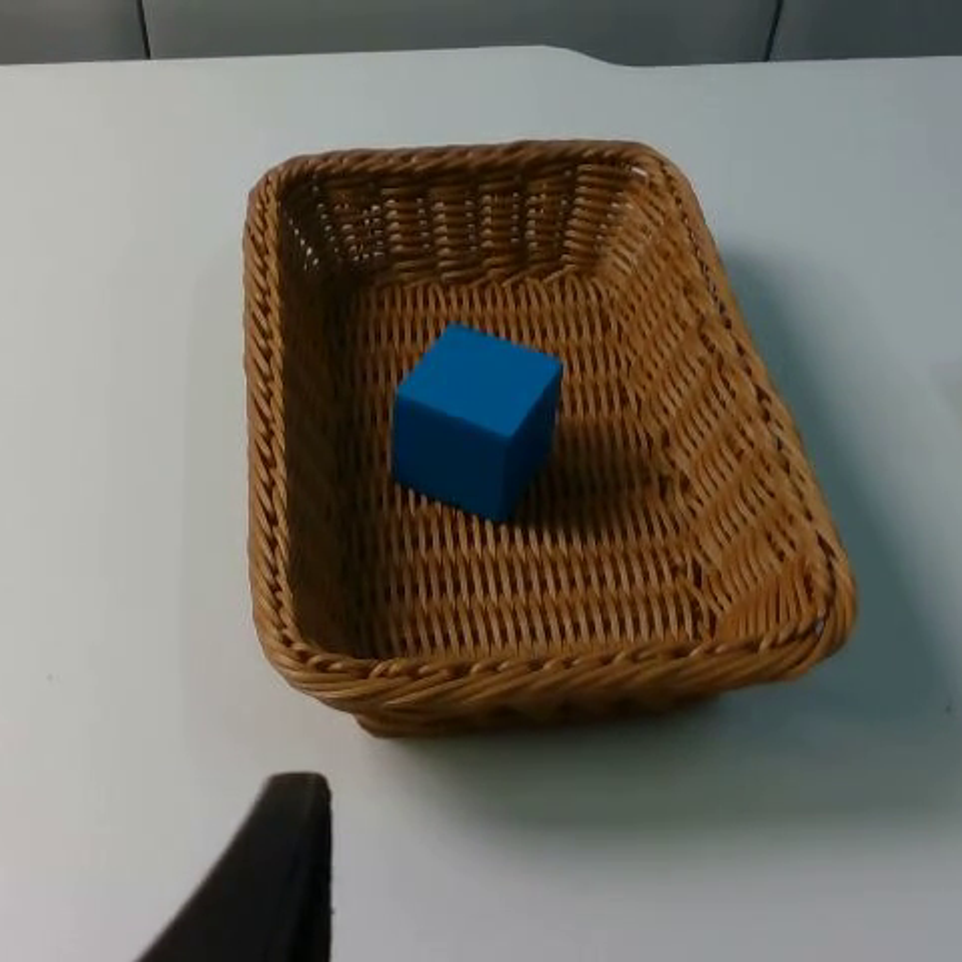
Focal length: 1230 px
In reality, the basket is 20.0 cm wide.
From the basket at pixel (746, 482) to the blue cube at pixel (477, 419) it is 10.4 cm.
